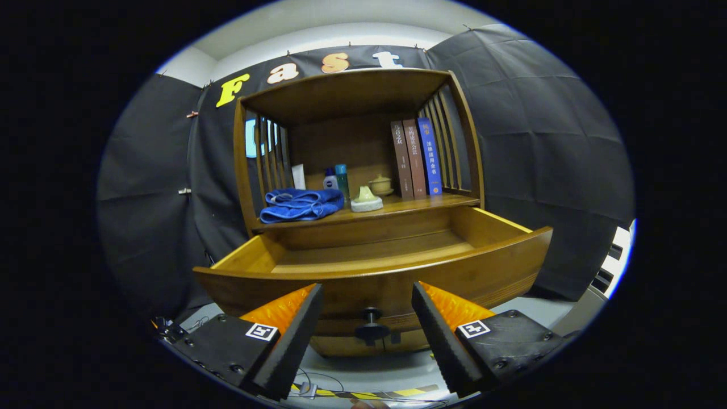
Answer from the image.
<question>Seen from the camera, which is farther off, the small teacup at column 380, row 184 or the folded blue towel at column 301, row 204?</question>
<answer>the small teacup</answer>
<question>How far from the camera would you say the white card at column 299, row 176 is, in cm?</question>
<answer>Maybe 62.0 centimetres.</answer>
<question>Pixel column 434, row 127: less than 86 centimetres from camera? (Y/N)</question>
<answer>Y</answer>
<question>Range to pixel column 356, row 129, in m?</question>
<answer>I'd say 0.657 metres.</answer>
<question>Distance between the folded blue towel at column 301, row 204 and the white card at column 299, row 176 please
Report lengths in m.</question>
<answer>About 0.259 metres apart.</answer>
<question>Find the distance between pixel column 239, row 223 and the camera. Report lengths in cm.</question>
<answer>It's 105.1 centimetres away.</answer>
